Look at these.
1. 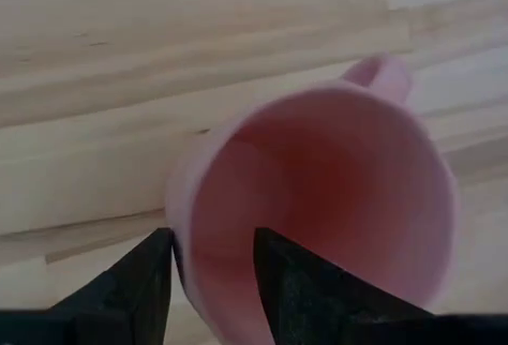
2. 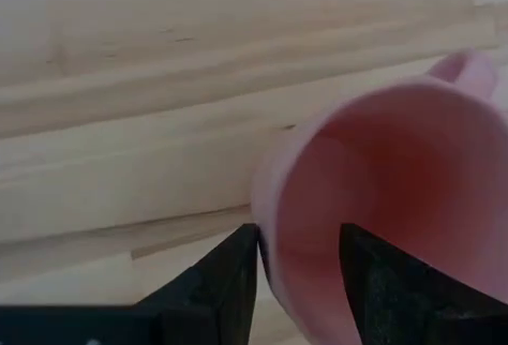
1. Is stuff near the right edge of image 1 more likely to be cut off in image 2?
yes
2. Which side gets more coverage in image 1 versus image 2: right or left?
right
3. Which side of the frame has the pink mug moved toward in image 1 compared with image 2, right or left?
left
